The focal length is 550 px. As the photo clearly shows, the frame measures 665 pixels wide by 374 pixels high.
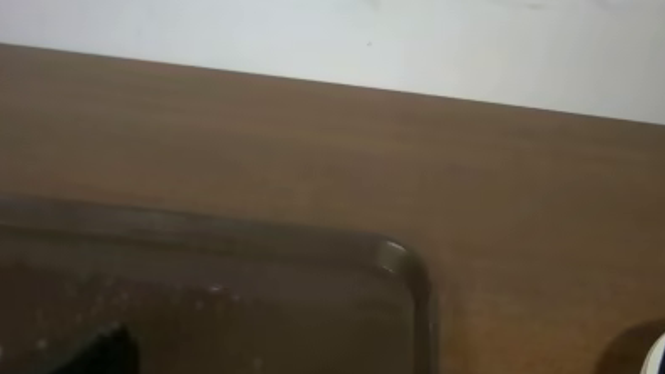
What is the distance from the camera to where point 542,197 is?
0.442 m

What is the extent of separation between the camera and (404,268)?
35.6 cm

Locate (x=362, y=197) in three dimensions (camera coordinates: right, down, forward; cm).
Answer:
(2.6, 0.8, 43.9)

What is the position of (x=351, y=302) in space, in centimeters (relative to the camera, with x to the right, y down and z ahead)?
(1.2, 7.0, 33.9)

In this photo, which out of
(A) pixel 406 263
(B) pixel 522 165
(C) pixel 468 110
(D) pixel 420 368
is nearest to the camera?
(D) pixel 420 368

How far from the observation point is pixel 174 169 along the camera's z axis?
46.5cm

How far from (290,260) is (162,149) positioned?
18.7 centimetres

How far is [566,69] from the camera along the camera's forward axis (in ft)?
1.879

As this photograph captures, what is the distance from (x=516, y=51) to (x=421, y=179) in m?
0.219

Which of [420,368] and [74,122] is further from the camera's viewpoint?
[74,122]

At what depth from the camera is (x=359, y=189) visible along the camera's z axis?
0.448m

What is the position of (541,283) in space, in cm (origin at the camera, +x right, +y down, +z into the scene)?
(14.0, 6.5, 35.5)

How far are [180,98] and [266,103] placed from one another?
86 millimetres

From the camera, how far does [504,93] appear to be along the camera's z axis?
601 millimetres

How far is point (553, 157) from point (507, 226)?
13.3 centimetres

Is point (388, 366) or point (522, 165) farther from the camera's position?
point (522, 165)

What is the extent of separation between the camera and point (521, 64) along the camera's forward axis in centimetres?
58.0

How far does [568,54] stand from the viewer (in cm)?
56.4

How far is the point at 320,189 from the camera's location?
0.447 meters

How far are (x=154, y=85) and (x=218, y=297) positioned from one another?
1.105 ft

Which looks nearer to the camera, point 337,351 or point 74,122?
point 337,351

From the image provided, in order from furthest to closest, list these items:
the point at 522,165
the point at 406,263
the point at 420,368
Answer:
the point at 522,165 → the point at 406,263 → the point at 420,368

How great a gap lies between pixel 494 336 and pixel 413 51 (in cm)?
36.7
